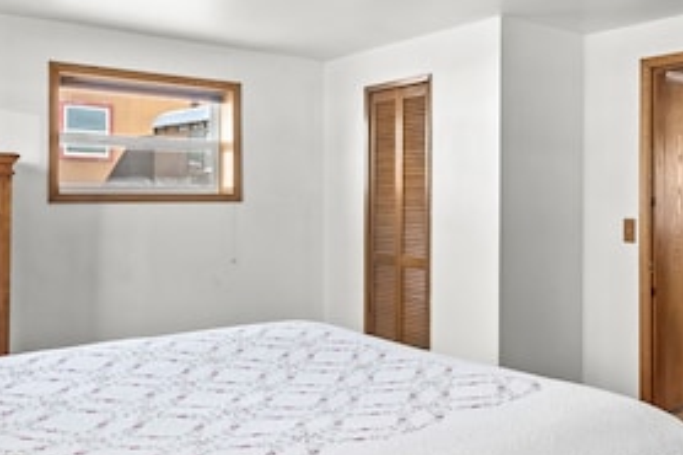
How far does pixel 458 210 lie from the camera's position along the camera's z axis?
460cm

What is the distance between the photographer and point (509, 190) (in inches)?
171

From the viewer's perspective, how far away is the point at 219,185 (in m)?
5.47

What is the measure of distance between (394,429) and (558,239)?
9.83 feet

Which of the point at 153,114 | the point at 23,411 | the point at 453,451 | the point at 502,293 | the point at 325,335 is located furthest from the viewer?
the point at 153,114

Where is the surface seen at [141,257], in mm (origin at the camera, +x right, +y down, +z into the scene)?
(-1212, 172, 5079)

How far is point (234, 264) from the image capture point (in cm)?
544

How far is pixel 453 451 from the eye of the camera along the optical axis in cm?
172

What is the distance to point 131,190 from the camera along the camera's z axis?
5111 millimetres

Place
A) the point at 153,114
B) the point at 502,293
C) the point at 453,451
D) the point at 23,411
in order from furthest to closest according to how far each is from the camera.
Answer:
the point at 153,114 → the point at 502,293 → the point at 23,411 → the point at 453,451

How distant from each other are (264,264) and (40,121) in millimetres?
1697

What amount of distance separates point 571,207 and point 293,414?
3059 mm

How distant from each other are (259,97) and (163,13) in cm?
119

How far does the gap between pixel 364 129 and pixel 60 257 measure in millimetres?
2057

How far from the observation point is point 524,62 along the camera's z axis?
438 centimetres

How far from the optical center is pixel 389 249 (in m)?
5.22

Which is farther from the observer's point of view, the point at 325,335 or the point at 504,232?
the point at 504,232

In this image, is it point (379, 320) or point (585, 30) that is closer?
point (585, 30)

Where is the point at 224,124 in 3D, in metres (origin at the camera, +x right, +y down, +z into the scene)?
(-0.77, -0.72, 5.47)

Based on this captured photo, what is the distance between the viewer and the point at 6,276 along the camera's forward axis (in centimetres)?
407

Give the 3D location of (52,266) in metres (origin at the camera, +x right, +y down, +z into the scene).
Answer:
(-1.63, 0.21, 4.79)

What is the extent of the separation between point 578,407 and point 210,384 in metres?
1.11

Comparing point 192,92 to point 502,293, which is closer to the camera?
point 502,293
